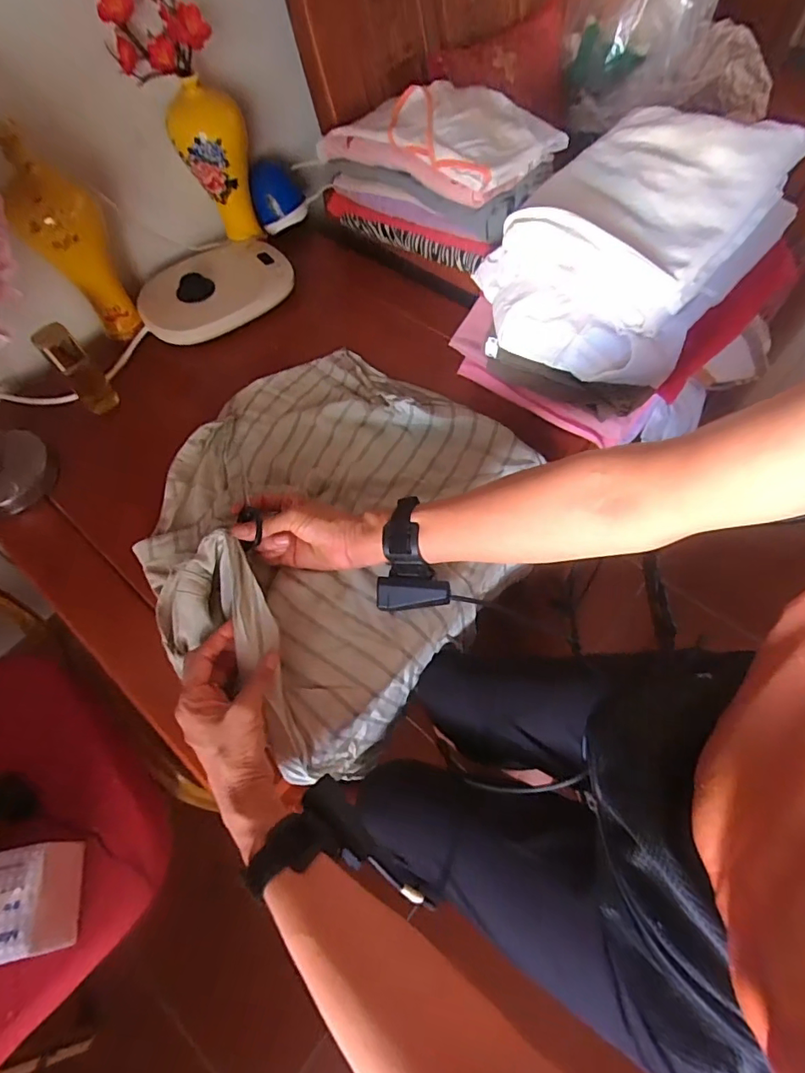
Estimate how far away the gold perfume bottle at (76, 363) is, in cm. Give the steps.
Opposite edges: (43, 327), (111, 410)
True size ≈ 13.4 cm
Apparent size = √((111 − 43)² + (410 − 327)²) = 107 px
Focal length ≈ 500 px
Depth = focal length × true size ÷ apparent size = 500 × 13.4 ÷ 107 = 62.6 cm
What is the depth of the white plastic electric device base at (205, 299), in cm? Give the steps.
Opposite edges: (143, 323), (289, 261)
True size ≈ 23.1 cm
Apparent size = √((289 − 143)² + (323 − 261)²) = 159 px
Depth = focal length × true size ÷ apparent size = 500 × 23.1 ÷ 159 = 72.6 cm
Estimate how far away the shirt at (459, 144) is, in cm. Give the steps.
Opposite edges: (318, 155), (568, 139)
True size ≈ 32.4 cm
Apparent size = √((568 − 318)² + (155 − 139)²) = 251 px
Depth = focal length × true size ÷ apparent size = 500 × 32.4 ÷ 251 = 64.5 cm
